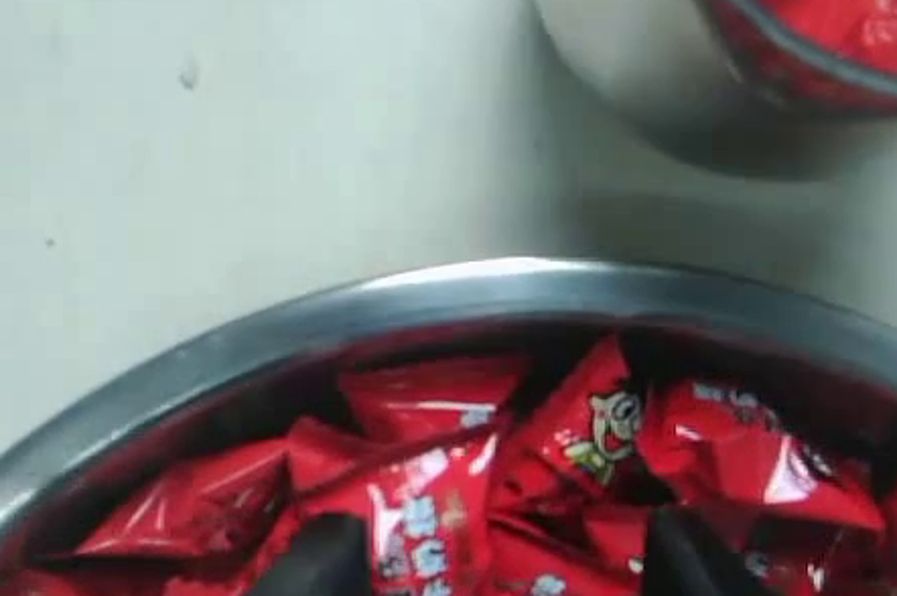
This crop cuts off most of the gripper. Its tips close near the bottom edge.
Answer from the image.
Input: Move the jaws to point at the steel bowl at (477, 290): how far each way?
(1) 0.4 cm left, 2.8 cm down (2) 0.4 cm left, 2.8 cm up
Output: 2
